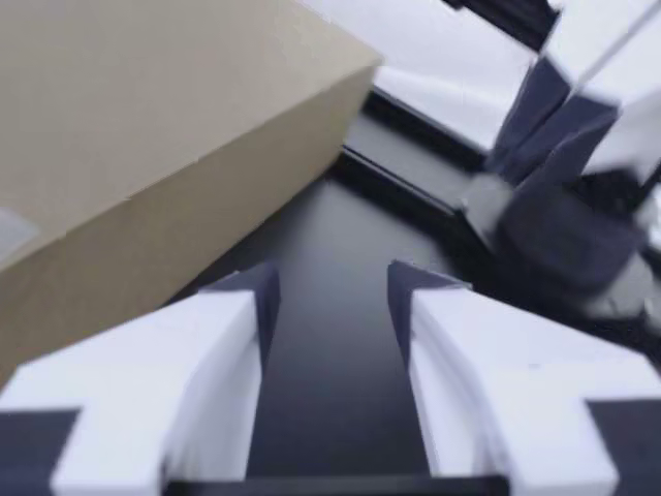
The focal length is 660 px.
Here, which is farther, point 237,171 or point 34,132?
point 237,171

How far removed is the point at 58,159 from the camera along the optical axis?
300 millimetres

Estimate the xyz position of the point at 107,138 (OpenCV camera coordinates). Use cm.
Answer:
(-12.0, -5.2, 32.5)

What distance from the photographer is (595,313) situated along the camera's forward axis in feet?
1.843

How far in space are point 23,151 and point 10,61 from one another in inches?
2.97

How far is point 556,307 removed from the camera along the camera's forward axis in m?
0.563

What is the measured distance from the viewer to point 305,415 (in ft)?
1.315

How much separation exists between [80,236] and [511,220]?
41.9cm

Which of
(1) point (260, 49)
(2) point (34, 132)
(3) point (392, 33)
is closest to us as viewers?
(2) point (34, 132)

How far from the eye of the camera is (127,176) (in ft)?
1.014

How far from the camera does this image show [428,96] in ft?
2.790

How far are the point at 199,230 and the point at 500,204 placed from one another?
0.342m

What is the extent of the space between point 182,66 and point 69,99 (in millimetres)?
87

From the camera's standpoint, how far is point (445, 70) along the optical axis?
88.1 cm

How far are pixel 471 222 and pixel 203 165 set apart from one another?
1.035 ft

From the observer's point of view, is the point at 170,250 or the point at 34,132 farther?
the point at 170,250

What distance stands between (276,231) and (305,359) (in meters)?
0.127

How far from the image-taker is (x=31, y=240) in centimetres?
26.1

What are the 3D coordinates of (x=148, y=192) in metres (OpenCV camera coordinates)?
(-0.096, -0.025, 0.314)

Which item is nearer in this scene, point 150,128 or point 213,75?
point 150,128

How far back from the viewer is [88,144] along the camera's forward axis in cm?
31.6

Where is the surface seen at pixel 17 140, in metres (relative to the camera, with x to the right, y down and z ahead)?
(-0.152, -0.048, 0.300)

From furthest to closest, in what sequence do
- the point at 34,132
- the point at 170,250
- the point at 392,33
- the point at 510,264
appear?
the point at 392,33 → the point at 510,264 → the point at 170,250 → the point at 34,132
